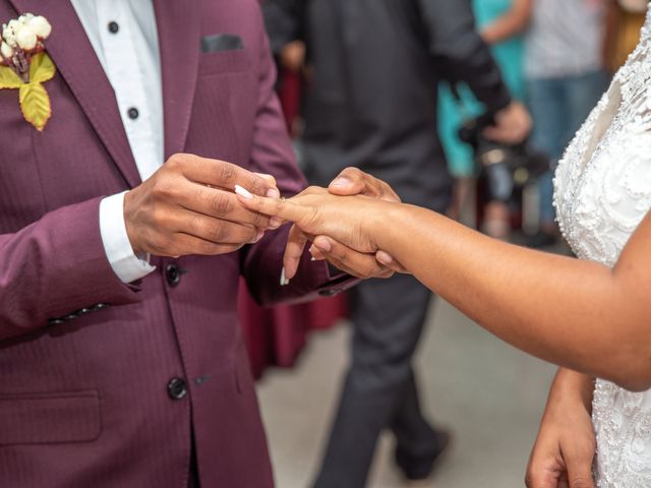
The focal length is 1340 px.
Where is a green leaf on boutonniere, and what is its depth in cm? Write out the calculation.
Position in the image: (37, 92)
Edges: (37, 129), (41, 53)
Apparent span = √((41 − 37)² + (129 − 53)²) = 76 px
True span ≈ 8.4 cm
Depth = focal length × true span / apparent span = 1340 × 8.4 / 76 = 148.1 cm
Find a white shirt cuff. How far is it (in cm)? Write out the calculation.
Position in the image: (120, 241)
Edges: (106, 197), (133, 281)
Apparent span = √((133 − 106)² + (281 − 197)²) = 88 px
True span ≈ 9.6 cm
Depth = focal length × true span / apparent span = 1340 × 9.6 / 88 = 146.2 cm
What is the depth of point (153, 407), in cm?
157.3
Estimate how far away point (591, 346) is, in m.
1.321
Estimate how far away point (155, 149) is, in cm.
158.5
